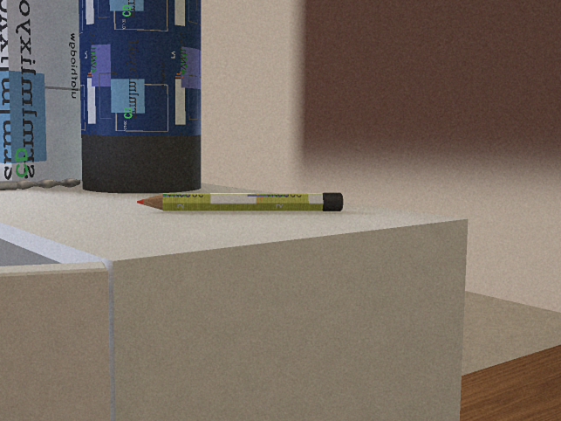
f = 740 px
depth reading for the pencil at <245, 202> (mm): 413
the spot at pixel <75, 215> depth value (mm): 394
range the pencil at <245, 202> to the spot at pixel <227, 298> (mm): 119
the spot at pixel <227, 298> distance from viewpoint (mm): 301
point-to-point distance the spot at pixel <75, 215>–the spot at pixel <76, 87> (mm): 237
